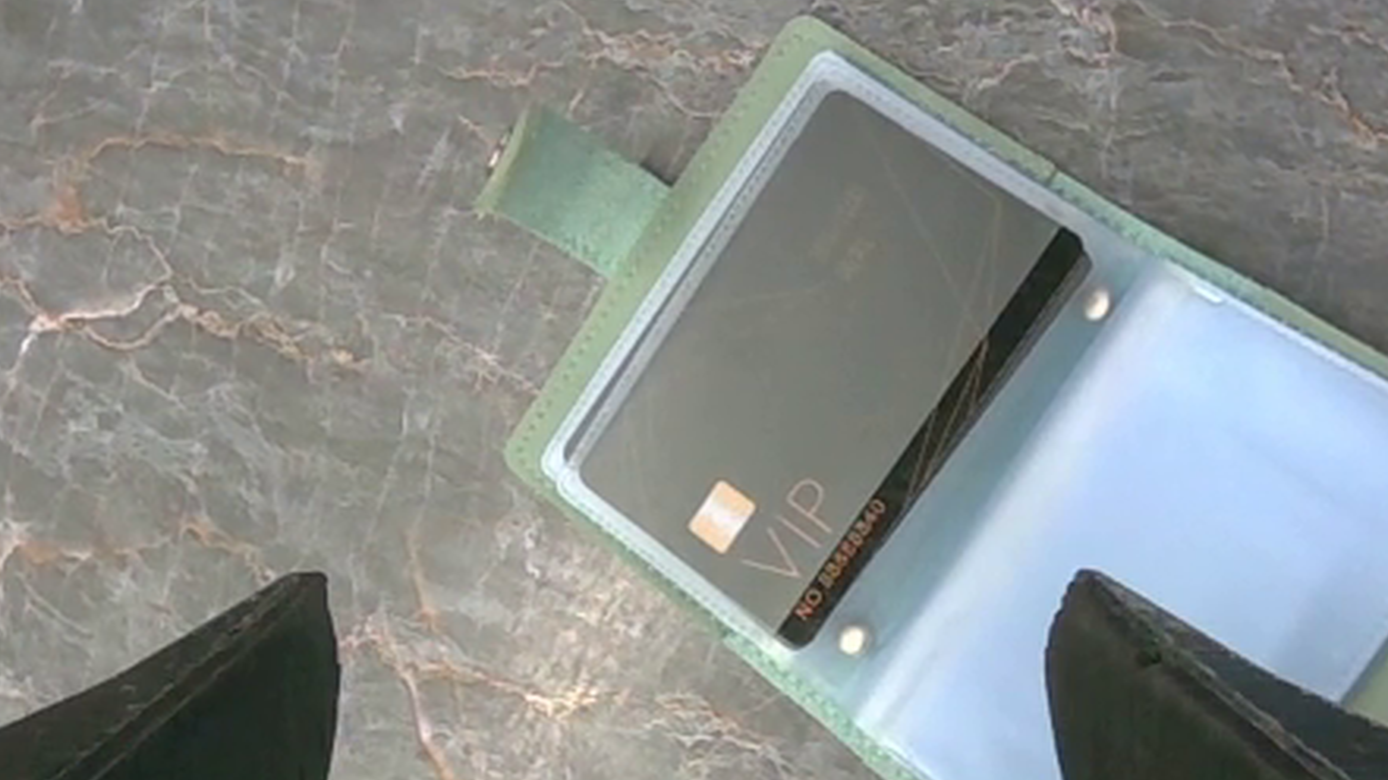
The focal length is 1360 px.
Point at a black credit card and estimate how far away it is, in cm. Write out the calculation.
Position in the image: (772, 438)
Edges: (678, 552), (962, 163)
Size in the image = sqrt((962 - 678)^2 + (552 - 163)^2) = 482 px
True size: about 8.4 cm
Distance from the camera = focal length * true size / size in the image = 1360 * 8.4 / 482 = 23.7 cm
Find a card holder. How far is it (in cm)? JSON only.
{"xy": [1307, 501], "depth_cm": 20.6}
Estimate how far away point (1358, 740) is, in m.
0.096
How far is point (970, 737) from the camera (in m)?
0.226
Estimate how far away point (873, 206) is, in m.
0.238
